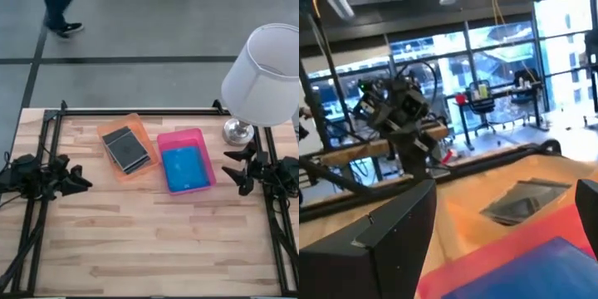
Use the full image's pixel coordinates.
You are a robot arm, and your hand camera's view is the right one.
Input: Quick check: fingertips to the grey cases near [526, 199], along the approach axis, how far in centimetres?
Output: 31.8 cm
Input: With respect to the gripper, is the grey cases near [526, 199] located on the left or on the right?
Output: Right
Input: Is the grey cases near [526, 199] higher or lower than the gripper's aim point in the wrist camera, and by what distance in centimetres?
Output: 19.4 cm down
